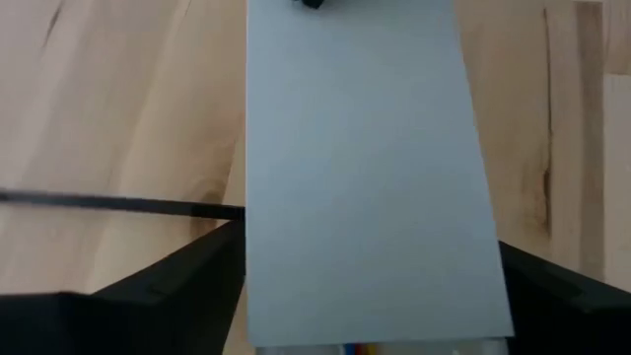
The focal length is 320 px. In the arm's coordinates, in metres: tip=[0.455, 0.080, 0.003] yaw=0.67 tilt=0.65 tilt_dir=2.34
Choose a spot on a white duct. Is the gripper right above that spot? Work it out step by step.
White duct: at (365, 177)
Spot straight below the gripper: (347, 236)
Gap right in the image ≈ 0.004 m
Gap up in the image ≈ 0.008 m
Image right, in the arm's axes = (cos(yaw), sin(yaw)) = (cos(0.67), sin(0.67)) = (0.784, 0.621)
Image up, in the arm's axes = (-sin(yaw), cos(yaw)) = (-0.621, 0.784)
Move = gap right × image right + gap up × image up = 0.004 × (0.784, 0.621) + 0.008 × (-0.621, 0.784) = (-0.002, 0.009) m
New position = tip + move = (0.455, 0.080) + (-0.002, 0.009) = (0.453, 0.089) m
Distance to move = √((-0.002)² + 0.009²) = 0.009 m
Lined up (within 0.02 m)? 0.009 < 0.02, so yes
